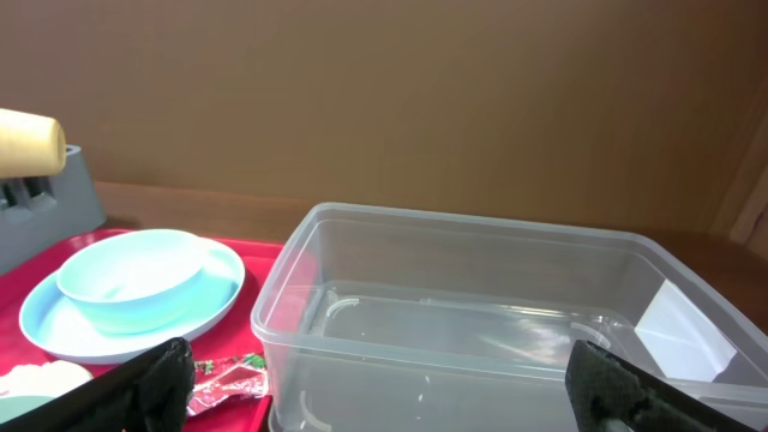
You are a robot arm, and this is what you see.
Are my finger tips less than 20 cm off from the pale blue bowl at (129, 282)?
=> No.
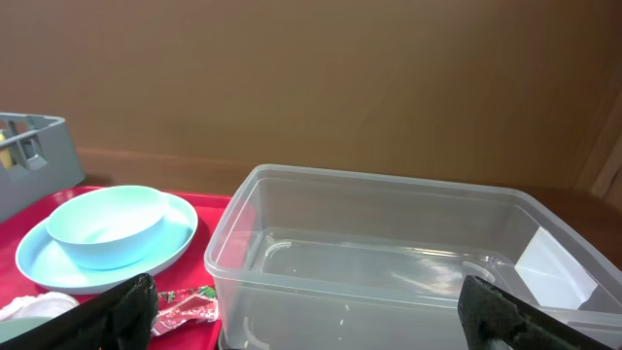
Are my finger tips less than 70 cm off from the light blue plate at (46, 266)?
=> Yes.
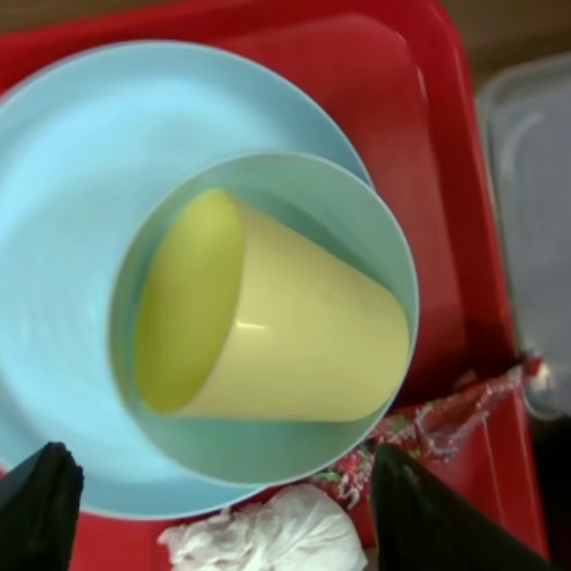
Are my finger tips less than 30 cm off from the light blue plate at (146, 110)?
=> Yes.
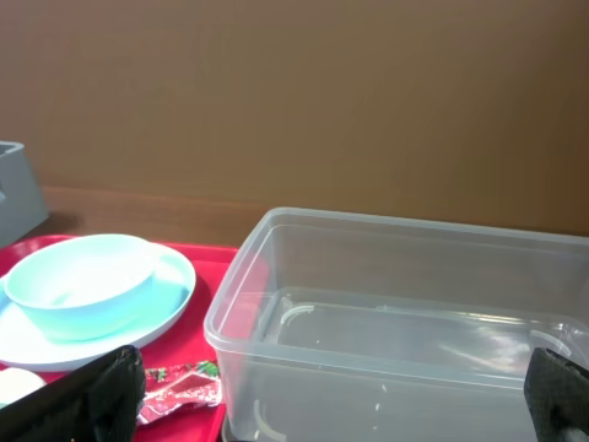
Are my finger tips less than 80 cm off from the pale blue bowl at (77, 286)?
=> Yes.
